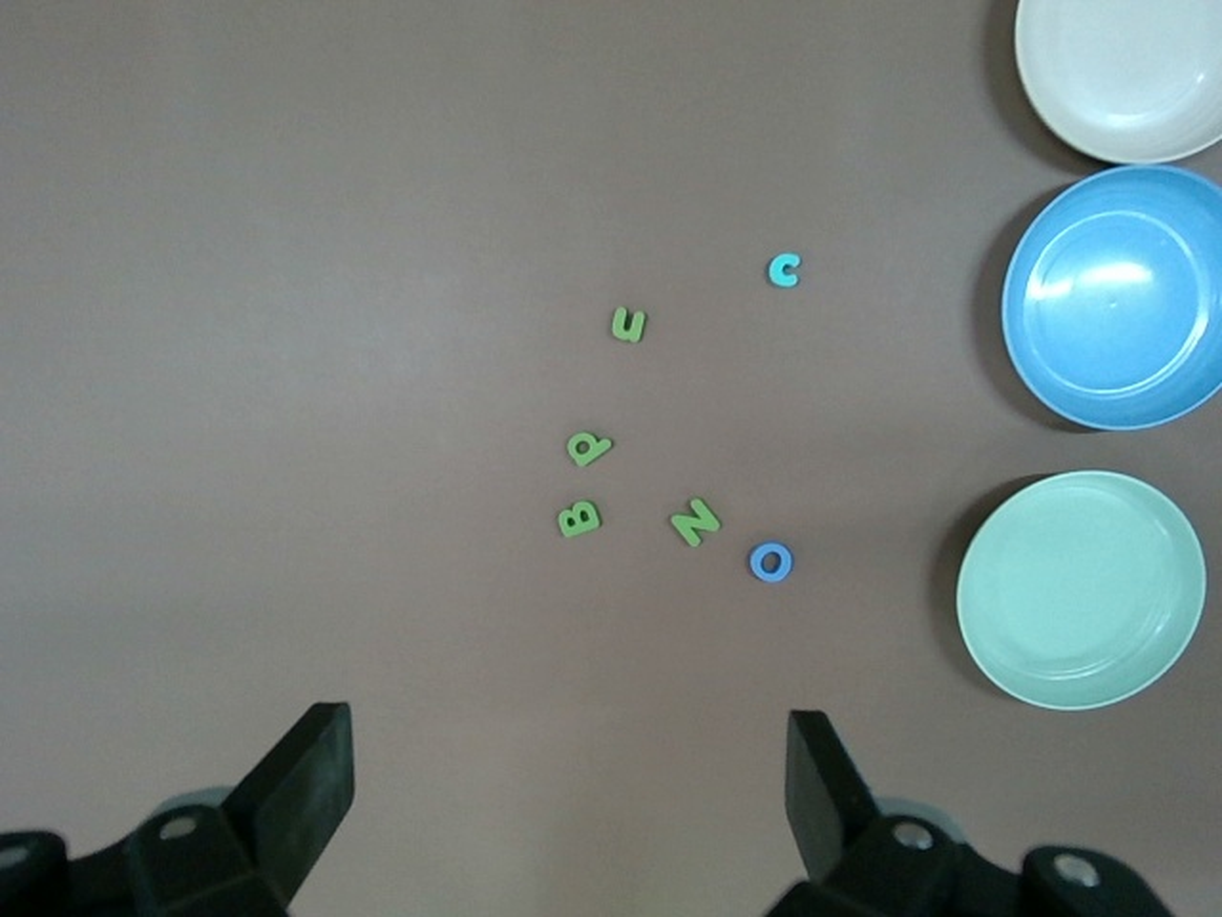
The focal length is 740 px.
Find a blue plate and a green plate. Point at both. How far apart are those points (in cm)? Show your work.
Blue plate: pixel (1114, 281), depth ≈ 57.4 cm
Green plate: pixel (1083, 572), depth ≈ 60.6 cm
Difference in the image plane ≈ 23.2 cm
Depth difference = 60.6 − 57.4 = 3.2 cm
Straight-line distance = √(difference in the image plane² + depth difference²) = √(23.2² + 3.2²) = 23.4 cm
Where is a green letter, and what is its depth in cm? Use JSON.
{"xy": [684, 524], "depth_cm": 61.0}
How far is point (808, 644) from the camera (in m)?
0.625
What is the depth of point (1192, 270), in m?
0.568
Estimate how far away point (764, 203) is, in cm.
57.8
